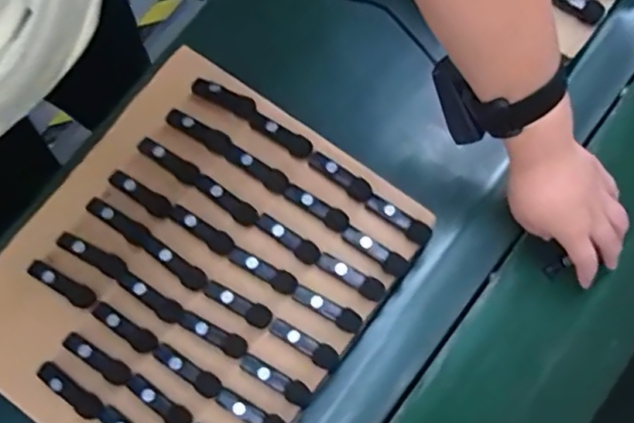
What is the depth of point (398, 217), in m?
0.51
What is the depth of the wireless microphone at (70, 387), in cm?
48.0
